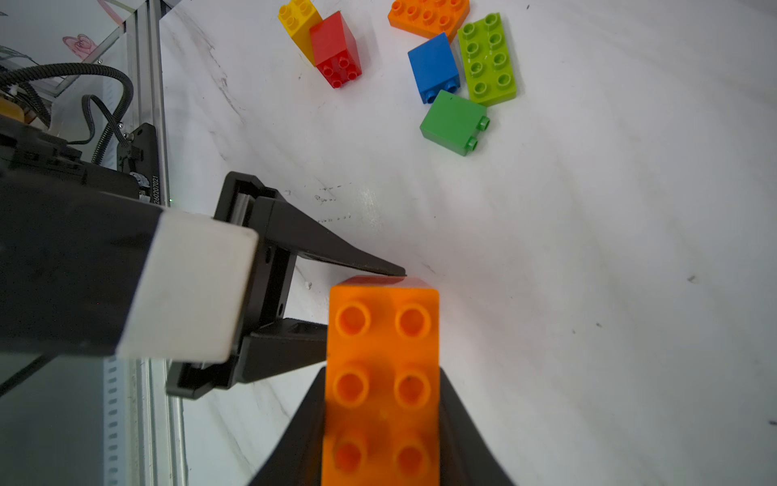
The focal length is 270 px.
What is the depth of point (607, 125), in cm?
17.6
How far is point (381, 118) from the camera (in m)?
0.237
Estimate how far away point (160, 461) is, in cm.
27.9
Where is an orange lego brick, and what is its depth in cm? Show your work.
Position in the image: (381, 426)
Endpoints: (326, 381), (439, 381)
Apparent span = 439 - 326 = 113 px
Real span ≈ 2.9 cm
Depth = focal length · real span / apparent span = 270 · 2.9 / 113 = 6.9 cm
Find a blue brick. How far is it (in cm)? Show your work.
Position in the image: (435, 71)
Endpoints: (425, 42), (441, 89)
Apparent span = √((441 - 425)² + (89 - 42)²) = 50 px
Real span ≈ 4.0 cm
Depth = focal length · real span / apparent span = 270 · 4.0 / 50 = 21.6 cm
